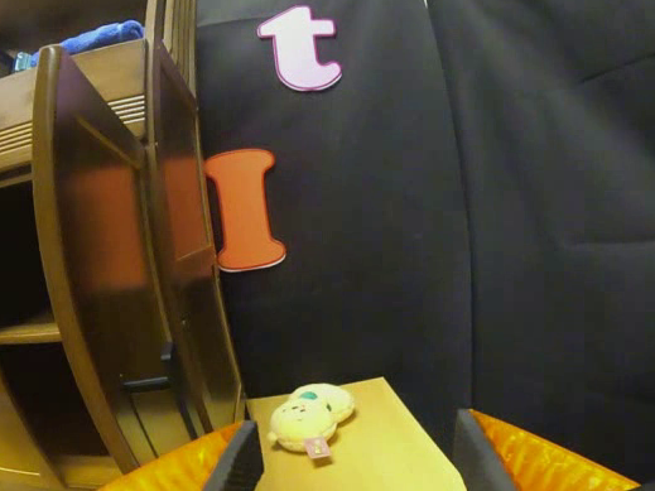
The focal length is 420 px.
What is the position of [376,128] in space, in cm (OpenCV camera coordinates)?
(13.0, -35.6, 102.1)

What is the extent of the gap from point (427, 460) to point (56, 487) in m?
0.646

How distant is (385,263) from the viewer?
3.437ft

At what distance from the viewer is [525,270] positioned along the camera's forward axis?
0.854 meters

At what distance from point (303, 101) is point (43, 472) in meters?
1.092

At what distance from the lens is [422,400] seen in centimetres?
105.6

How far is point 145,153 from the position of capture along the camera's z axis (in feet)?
1.368

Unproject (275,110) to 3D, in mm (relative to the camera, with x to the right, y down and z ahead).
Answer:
(-139, -404, 996)

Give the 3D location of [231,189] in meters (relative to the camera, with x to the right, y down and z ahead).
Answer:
(-0.249, -0.163, 1.006)

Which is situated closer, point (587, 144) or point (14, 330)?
point (14, 330)

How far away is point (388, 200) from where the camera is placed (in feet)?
3.399

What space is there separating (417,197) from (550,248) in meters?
0.389

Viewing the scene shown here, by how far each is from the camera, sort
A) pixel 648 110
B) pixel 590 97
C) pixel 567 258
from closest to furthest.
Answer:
pixel 648 110
pixel 590 97
pixel 567 258

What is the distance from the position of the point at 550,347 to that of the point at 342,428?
1.678 feet

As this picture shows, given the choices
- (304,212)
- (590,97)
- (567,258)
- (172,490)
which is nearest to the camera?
(172,490)

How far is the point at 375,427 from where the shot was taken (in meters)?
0.768

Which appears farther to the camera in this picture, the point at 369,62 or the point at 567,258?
the point at 369,62

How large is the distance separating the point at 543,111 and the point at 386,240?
54.1 centimetres

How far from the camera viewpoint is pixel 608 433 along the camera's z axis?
59.6cm

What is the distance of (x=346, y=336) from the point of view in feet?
3.481

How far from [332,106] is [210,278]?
1.989 feet

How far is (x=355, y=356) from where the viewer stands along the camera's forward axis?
1.064 metres

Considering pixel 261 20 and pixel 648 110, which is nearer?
pixel 648 110
